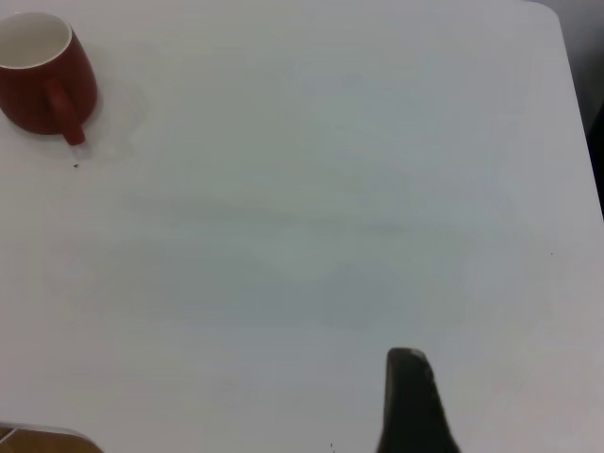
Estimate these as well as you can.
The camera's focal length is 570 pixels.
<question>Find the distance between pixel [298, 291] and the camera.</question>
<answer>50.5 cm</answer>
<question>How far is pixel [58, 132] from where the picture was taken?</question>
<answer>56.7 cm</answer>
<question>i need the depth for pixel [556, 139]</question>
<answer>60.4 cm</answer>
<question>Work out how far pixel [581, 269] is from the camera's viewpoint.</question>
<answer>52.8 cm</answer>
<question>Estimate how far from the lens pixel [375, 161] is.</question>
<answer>57.9 cm</answer>
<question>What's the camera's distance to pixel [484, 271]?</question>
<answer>52.3 cm</answer>
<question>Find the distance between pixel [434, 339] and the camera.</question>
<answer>48.9 cm</answer>
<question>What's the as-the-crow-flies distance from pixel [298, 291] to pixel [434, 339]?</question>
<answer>12.3 cm</answer>
